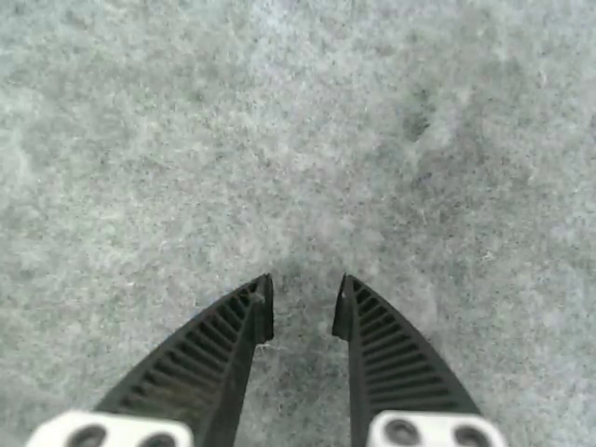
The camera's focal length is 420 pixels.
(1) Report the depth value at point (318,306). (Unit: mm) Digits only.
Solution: 135
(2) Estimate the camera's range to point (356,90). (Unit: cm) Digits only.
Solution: 14.5
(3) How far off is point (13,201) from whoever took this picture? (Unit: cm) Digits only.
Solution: 12.6
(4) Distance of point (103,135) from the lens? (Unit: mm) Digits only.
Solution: 132
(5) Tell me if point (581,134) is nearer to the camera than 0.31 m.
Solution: Yes.
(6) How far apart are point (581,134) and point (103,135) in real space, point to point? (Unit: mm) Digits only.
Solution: 167
